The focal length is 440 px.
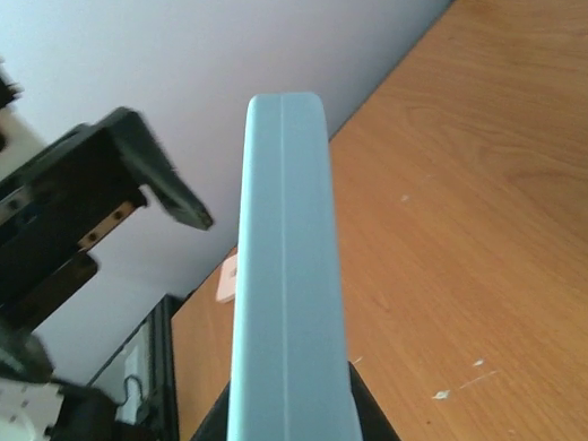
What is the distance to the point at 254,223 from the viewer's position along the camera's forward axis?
3.12 inches

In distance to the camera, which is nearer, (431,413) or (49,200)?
(49,200)

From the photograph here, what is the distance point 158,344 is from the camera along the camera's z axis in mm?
743

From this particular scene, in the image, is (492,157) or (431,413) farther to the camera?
(492,157)

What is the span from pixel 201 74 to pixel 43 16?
0.22 m

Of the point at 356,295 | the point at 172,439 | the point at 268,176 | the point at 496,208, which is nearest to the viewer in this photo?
the point at 268,176

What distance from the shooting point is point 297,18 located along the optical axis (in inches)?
26.20

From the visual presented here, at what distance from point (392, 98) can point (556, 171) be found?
0.29 m

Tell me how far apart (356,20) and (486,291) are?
498mm

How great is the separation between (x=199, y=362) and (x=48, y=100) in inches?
16.95

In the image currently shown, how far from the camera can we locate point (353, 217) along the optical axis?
0.54 meters

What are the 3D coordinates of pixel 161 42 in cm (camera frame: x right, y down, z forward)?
(-18.9, -25.3, 62.8)

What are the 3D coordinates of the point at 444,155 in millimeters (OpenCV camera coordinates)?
(163, -70, 482)

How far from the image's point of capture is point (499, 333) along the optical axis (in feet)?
1.10

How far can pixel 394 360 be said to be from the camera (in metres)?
0.39

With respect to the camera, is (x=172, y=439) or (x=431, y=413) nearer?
(x=431, y=413)

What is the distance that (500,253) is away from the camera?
37.1 cm

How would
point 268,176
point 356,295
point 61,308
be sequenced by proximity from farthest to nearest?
point 61,308, point 356,295, point 268,176

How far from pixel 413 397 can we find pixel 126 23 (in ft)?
1.91

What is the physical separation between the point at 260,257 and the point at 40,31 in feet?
2.16

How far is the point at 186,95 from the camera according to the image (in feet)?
2.20

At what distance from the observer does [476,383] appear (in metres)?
0.33

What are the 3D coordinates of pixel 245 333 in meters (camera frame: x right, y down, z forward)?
(-0.007, 0.017, 0.065)
